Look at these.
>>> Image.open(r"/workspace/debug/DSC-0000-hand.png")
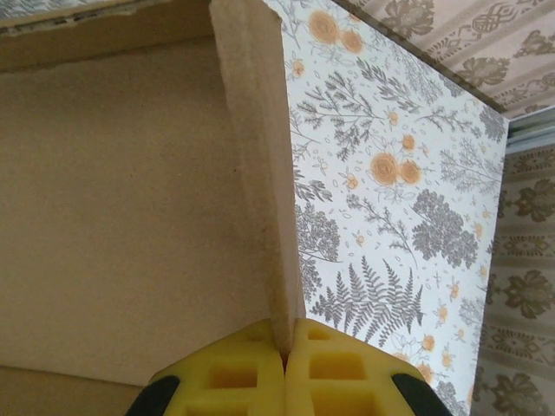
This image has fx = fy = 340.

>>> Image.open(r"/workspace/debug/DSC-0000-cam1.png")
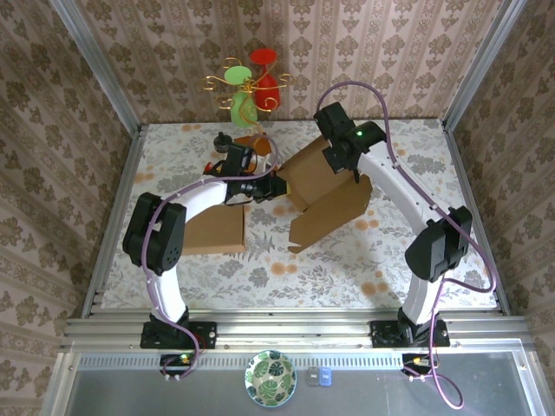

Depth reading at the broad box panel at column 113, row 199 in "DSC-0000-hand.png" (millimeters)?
approx. 138mm
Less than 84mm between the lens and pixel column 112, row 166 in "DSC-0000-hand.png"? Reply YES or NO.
NO
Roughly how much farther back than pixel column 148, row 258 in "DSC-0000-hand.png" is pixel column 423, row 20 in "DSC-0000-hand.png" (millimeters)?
approx. 277mm
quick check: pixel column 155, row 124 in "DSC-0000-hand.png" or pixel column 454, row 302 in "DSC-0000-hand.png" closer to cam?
pixel column 155, row 124 in "DSC-0000-hand.png"
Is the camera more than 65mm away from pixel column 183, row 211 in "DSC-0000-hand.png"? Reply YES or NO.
YES
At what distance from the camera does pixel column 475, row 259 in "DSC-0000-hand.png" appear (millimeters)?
approx. 465mm
